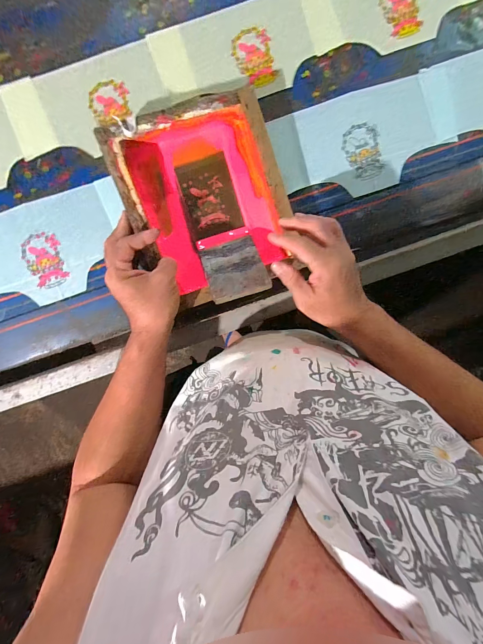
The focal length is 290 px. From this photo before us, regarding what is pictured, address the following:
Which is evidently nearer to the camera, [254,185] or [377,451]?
[377,451]

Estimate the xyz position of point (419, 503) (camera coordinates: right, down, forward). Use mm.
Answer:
(126, 129, 203)

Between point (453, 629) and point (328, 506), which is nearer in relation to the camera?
point (453, 629)

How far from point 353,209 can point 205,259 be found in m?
0.26

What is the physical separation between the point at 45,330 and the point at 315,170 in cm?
51.4

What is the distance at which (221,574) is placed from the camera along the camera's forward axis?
175mm

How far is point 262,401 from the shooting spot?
0.33 metres

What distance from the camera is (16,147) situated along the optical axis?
44.0 cm

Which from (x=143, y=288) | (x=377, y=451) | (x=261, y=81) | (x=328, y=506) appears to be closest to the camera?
(x=328, y=506)

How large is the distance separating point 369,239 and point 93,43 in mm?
525

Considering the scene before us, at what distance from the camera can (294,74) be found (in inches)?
17.56

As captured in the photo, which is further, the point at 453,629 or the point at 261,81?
the point at 261,81

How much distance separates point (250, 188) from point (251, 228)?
0.202 ft

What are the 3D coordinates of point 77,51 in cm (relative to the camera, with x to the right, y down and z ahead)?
(-24.9, -41.0, 43.5)

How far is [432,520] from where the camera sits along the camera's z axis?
0.634ft

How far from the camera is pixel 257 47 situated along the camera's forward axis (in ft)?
1.44

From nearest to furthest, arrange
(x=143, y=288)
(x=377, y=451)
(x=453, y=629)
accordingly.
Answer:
(x=453, y=629), (x=377, y=451), (x=143, y=288)

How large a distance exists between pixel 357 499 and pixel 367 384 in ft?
0.48

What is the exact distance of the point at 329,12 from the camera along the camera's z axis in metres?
0.44

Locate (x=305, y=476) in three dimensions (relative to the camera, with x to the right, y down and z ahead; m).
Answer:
(0.053, 0.129, 0.240)

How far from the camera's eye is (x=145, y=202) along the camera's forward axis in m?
0.43

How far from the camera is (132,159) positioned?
0.42 metres

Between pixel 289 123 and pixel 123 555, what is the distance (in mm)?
570
